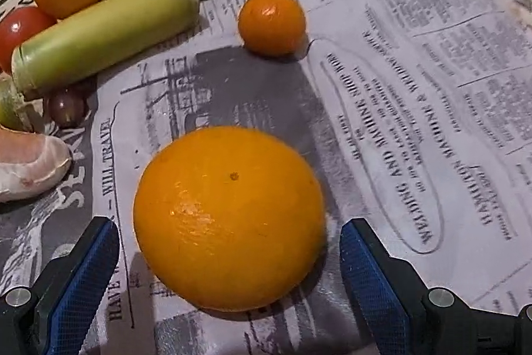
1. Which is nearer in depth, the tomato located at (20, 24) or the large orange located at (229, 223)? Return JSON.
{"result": "large orange"}
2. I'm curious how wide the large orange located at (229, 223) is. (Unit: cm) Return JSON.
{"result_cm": 5.7}
